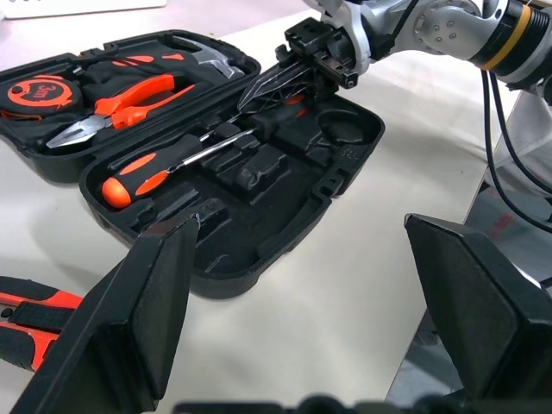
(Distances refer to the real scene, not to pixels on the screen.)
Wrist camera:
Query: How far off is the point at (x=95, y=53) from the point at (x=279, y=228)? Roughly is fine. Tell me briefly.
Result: 25 cm or so.
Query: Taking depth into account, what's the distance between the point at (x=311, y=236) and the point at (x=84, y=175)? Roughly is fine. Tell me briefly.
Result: Close to 15 cm.
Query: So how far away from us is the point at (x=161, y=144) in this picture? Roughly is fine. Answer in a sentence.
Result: That's 26 cm.
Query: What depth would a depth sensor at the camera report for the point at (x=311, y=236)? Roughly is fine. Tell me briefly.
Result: Maybe 23 cm.
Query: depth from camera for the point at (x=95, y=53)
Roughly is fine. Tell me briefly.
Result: Around 32 cm.
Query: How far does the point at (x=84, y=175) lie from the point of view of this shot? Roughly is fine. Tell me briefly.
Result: Somewhere near 21 cm.
